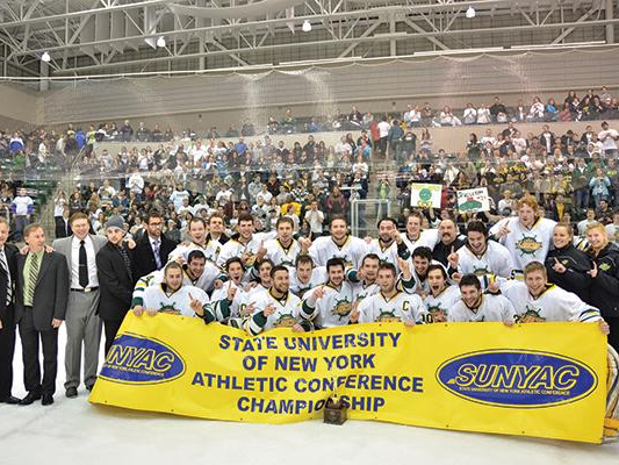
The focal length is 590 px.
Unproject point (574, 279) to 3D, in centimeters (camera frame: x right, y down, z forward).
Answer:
(194, 34, 433)

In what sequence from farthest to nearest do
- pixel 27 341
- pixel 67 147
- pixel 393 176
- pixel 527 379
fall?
1. pixel 67 147
2. pixel 393 176
3. pixel 27 341
4. pixel 527 379

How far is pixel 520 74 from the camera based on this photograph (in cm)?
1325

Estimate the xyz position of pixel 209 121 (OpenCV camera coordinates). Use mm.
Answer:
(-2024, -2247, 11835)

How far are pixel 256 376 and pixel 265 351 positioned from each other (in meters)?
0.17

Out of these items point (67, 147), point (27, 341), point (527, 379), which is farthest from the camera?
point (67, 147)

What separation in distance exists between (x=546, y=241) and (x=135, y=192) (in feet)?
28.6

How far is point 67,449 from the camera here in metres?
3.42

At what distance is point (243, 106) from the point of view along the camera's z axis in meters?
13.2

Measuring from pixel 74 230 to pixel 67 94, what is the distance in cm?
1003

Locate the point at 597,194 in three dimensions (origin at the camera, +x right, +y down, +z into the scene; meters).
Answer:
(4.66, -0.61, 9.56)

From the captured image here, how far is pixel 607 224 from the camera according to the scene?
9.10 m

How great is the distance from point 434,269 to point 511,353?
839 millimetres

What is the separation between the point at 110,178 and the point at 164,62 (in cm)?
1404

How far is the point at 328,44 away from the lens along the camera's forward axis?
2211 centimetres

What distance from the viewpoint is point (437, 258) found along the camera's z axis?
4.98m

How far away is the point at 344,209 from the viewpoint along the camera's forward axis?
9.77 meters

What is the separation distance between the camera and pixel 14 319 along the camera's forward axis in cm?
434

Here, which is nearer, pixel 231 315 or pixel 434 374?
pixel 434 374

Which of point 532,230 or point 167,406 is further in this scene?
point 532,230

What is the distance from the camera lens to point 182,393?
4013 millimetres

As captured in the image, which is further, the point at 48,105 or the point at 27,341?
the point at 48,105

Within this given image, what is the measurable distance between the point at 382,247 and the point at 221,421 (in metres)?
2.05
